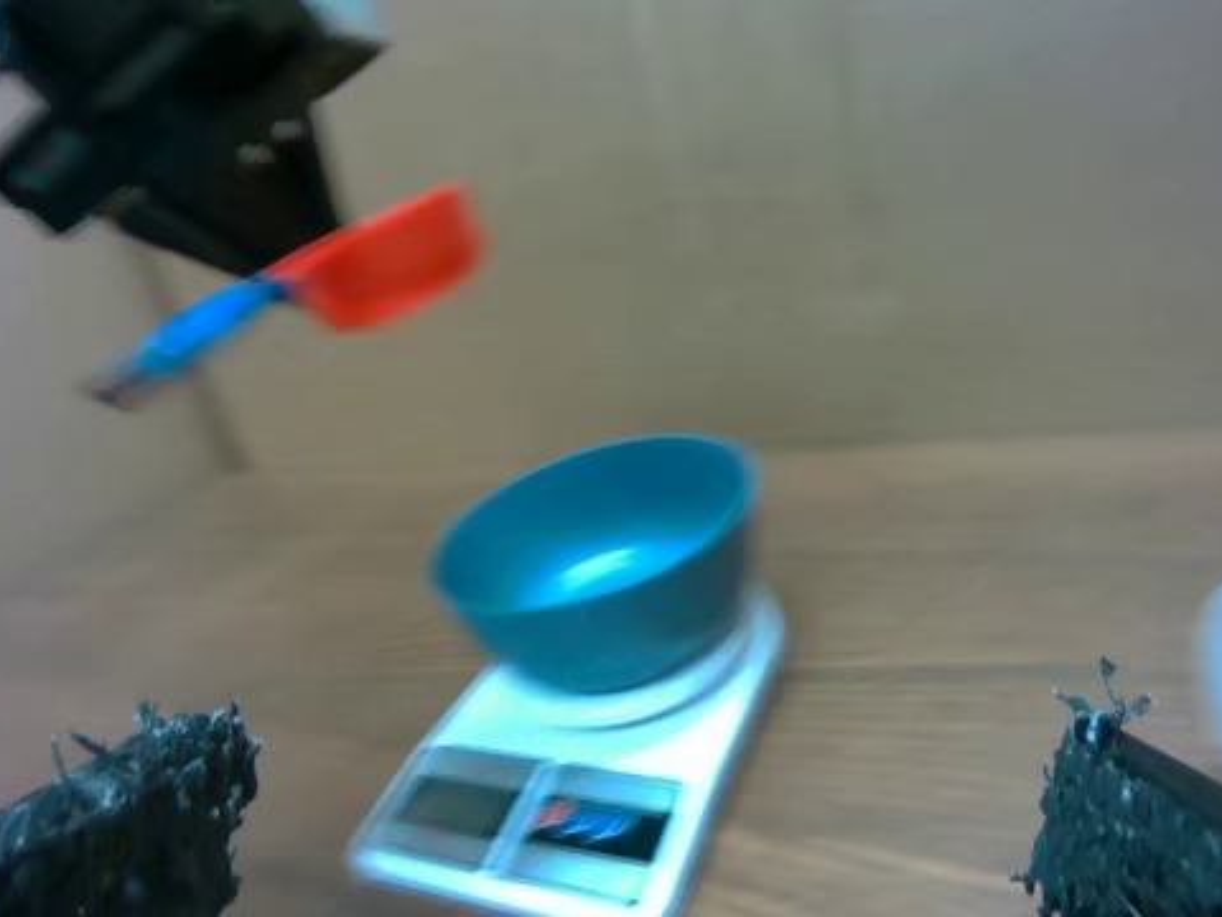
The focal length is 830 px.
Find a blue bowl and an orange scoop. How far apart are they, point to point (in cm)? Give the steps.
Blue bowl: at (591, 561), depth ≈ 48.0 cm
Orange scoop: at (388, 263), depth ≈ 25.2 cm
Offset in the image plane ≈ 12.8 cm
Depth offset = 48.0 - 25.2 = 22.8 cm
Distance = sqrt(offset in the image plane^2 + depth offset^2) = sqrt(12.8^2 + 22.8^2) = 26.1 cm
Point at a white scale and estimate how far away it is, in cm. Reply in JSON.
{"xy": [540, 816], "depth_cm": 34.7}
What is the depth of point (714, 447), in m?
0.44
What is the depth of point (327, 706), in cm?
50.1
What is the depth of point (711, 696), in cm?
38.2
